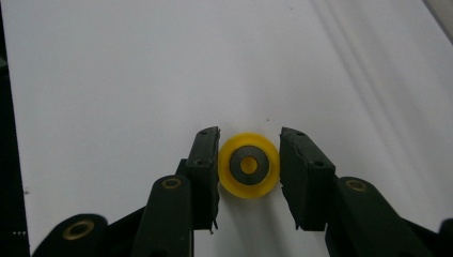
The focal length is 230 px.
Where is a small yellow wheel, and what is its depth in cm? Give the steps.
Location: (249, 157)
Edge pixels: (248, 133), (248, 197)
Span in pixels = 197 - 133 = 64 px
True span ≈ 2.4 cm
Depth = focal length × true span / span in pixels = 230 × 2.4 / 64 = 8.6 cm
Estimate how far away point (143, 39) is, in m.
0.14
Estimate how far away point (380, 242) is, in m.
0.05
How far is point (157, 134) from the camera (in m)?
0.12
